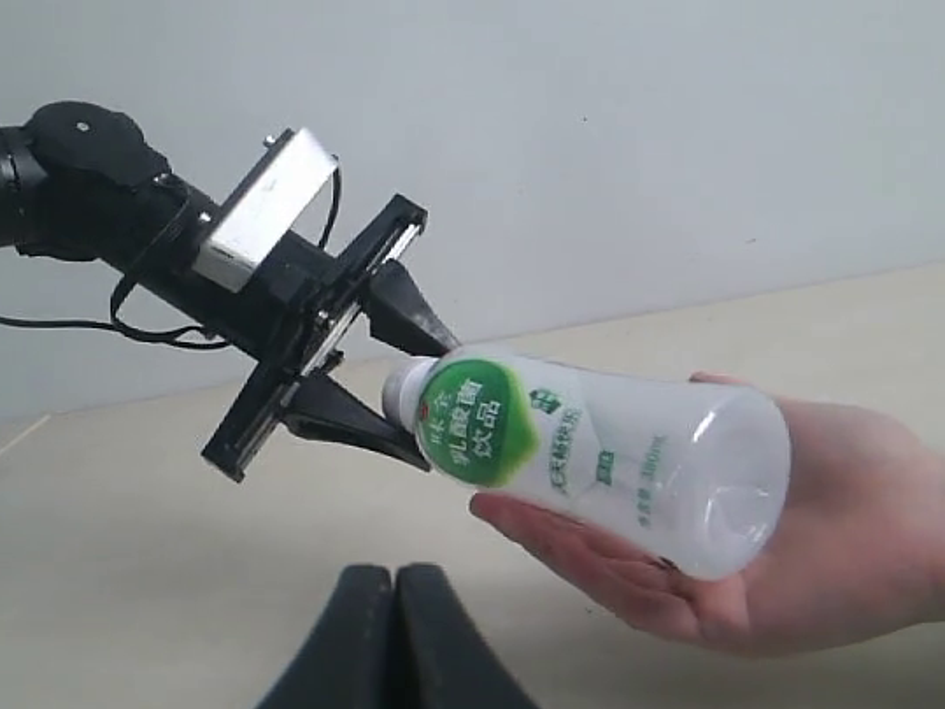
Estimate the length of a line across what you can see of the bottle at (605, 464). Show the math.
Physical size ≈ 12.5 cm
Edges: (417, 435), (786, 492)
Size in the image = √((786 - 417)² + (492 - 435)²) = 373 px
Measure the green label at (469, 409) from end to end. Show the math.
Physical size ≈ 4.7 cm
Edges: (454, 364), (496, 487)
Size in the image = √((496 - 454)² + (487 - 364)²) = 130 px
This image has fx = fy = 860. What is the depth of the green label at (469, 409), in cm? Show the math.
Depth = focal length × physical size / size in the image = 860 × 4.7 / 130 = 31.1 cm
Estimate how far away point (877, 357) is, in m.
0.537
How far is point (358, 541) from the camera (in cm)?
57.2
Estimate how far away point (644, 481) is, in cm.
25.1
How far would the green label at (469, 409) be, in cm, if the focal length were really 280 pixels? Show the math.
Depth = focal length × physical size / size in the image = 280 × 4.7 / 130 = 10.1 cm
